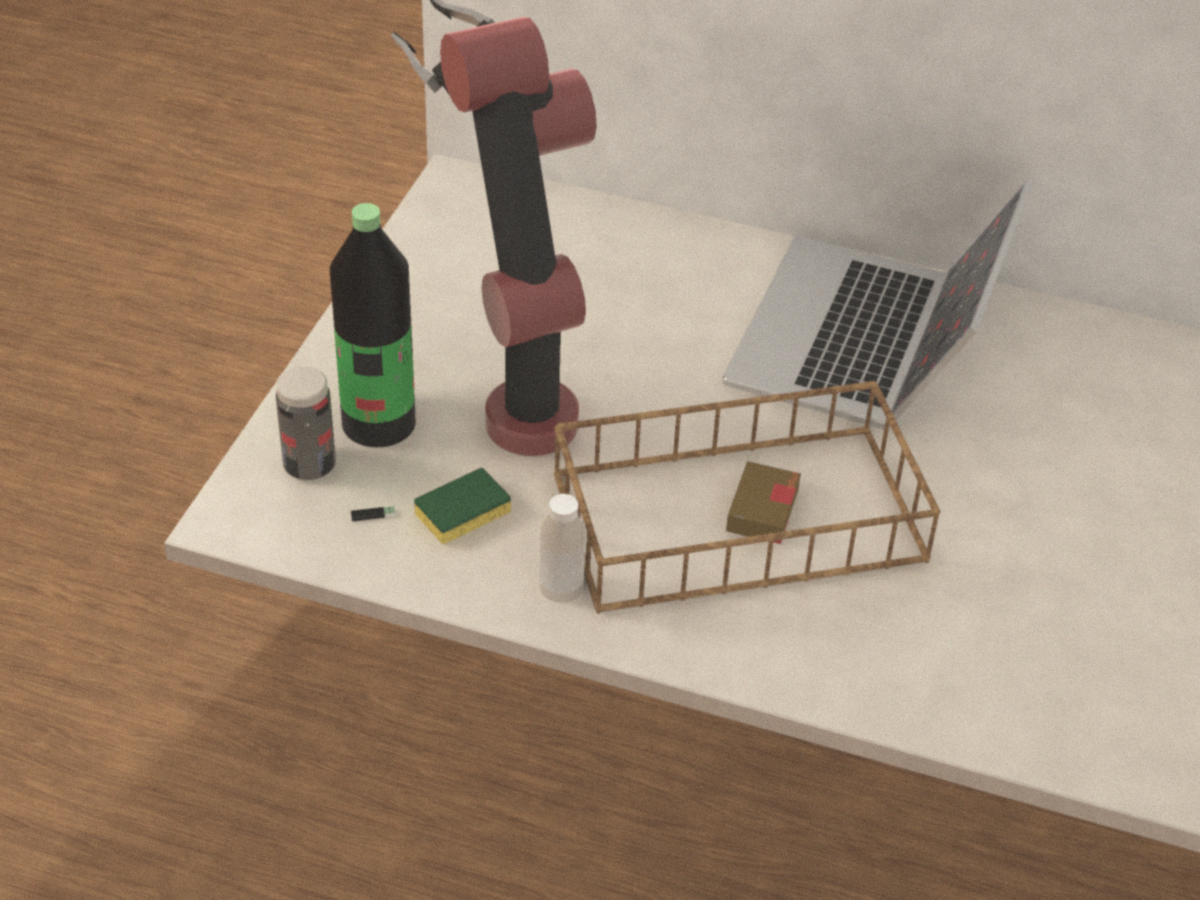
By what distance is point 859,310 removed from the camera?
250.1 centimetres

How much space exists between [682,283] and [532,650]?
2.114 feet

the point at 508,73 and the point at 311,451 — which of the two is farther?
the point at 311,451

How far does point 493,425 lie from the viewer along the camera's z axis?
7.539 ft

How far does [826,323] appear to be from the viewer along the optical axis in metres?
2.479

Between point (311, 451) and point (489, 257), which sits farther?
point (489, 257)

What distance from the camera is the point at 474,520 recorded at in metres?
2.205

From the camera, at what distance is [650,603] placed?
2.139 meters

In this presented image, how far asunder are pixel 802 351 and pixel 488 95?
572 mm

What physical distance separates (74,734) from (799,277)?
119.5 centimetres

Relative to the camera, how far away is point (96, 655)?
2.869 metres

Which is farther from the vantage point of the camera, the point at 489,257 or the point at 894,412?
the point at 489,257

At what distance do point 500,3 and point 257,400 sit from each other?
0.991m

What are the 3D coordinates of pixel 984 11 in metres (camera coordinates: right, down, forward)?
(0.453, -0.517, 2.322)

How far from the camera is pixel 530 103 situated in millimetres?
2122

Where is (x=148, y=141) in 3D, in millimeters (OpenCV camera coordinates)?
(-870, -595, 3794)

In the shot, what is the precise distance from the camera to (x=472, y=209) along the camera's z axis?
8.686ft
